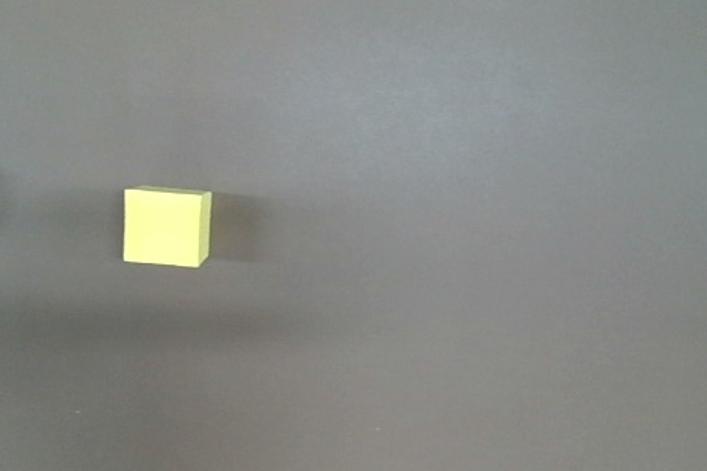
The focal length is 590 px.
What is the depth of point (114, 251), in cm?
54.7
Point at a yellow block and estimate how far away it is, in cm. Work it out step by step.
Location: (166, 220)
Endpoints: (164, 264), (168, 189)
Apparent size = √((168 - 164)² + (264 - 189)²) = 75 px
Physical size ≈ 6.2 cm
Depth = focal length · physical size / apparent size = 590 · 6.2 / 75 = 48.8 cm
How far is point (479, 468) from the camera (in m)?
0.622
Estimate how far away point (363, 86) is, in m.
0.525
